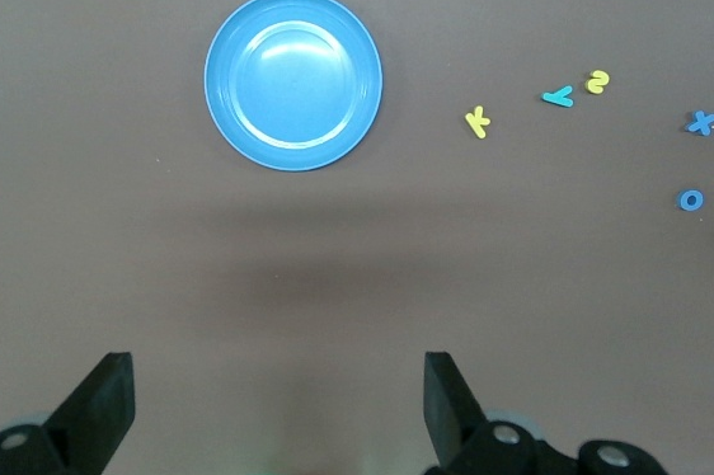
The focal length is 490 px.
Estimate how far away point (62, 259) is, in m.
0.620
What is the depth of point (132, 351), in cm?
63.5
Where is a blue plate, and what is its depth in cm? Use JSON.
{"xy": [295, 81], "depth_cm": 56.1}
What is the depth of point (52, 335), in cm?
63.8
